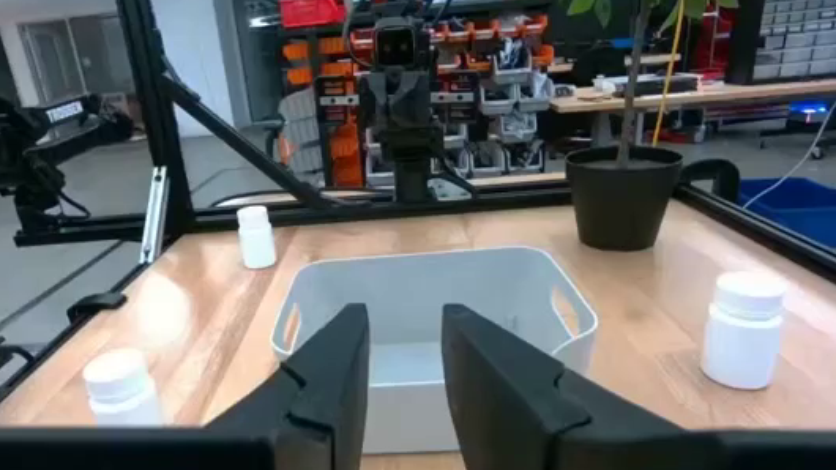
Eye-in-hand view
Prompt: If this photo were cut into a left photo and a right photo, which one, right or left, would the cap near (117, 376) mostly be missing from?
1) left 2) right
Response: 2) right

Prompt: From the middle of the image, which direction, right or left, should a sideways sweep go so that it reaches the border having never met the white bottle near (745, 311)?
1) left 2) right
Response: 1) left

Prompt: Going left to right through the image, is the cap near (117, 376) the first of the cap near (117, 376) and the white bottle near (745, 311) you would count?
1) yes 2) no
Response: 1) yes

